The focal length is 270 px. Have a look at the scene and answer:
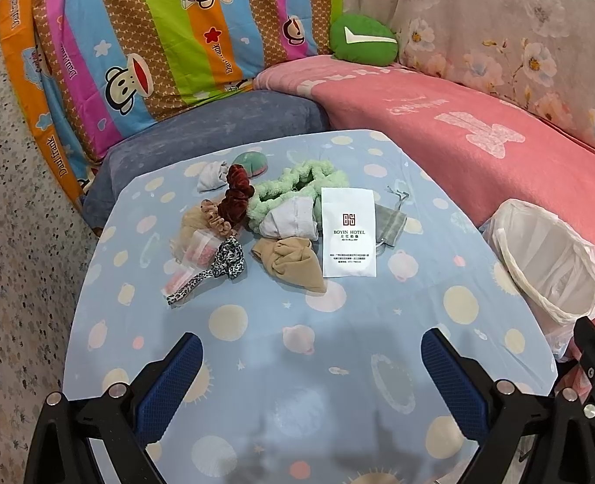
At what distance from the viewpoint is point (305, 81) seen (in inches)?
33.88

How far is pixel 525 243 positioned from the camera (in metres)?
0.401

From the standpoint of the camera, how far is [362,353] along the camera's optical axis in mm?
259

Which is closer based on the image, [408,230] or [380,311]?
[380,311]

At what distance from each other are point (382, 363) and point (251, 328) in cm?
15.0

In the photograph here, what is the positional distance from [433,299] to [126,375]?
1.287 feet

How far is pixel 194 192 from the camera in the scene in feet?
1.626

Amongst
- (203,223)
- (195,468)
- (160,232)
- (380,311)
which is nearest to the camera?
(195,468)

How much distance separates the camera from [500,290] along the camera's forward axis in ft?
0.929

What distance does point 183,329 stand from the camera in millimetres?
296

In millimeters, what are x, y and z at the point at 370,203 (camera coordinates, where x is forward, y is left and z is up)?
(332, -93, 50)

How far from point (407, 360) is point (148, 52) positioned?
110.0cm

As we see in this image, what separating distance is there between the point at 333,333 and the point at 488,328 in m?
0.194

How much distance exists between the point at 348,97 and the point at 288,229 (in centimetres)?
60.2

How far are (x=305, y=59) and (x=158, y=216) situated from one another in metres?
1.042

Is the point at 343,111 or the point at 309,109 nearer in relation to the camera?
the point at 343,111

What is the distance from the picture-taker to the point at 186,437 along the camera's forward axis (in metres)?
0.204

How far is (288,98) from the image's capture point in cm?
87.9

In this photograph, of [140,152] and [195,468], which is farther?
[140,152]

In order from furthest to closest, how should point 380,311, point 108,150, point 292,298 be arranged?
1. point 108,150
2. point 292,298
3. point 380,311

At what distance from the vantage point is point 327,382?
9.53 inches

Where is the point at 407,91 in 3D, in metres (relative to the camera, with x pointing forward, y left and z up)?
(0.750, -0.364, 0.513)

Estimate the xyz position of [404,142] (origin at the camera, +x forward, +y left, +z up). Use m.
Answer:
(0.601, -0.264, 0.252)
